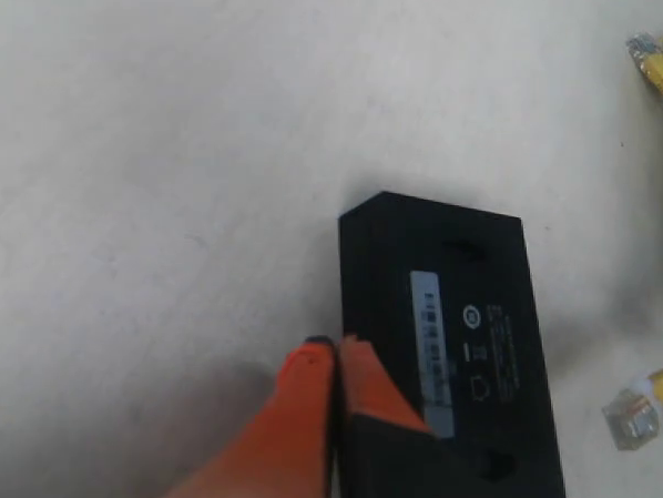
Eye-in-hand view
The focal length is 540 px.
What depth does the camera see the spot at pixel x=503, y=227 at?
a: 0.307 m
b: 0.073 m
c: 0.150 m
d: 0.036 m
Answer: c
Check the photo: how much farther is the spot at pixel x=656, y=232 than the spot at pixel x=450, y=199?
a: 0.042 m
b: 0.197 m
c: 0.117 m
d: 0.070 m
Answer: d
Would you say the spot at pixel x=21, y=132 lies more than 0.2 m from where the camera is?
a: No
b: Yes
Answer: a
